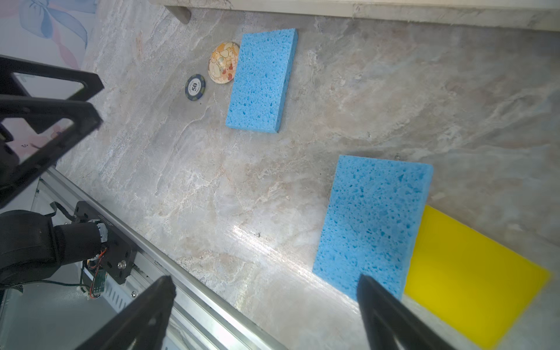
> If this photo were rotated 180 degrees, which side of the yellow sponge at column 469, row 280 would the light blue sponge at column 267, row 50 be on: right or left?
right
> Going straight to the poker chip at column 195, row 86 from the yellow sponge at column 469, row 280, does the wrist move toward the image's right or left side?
left
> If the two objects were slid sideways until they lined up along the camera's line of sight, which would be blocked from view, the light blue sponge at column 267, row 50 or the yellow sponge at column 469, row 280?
the light blue sponge
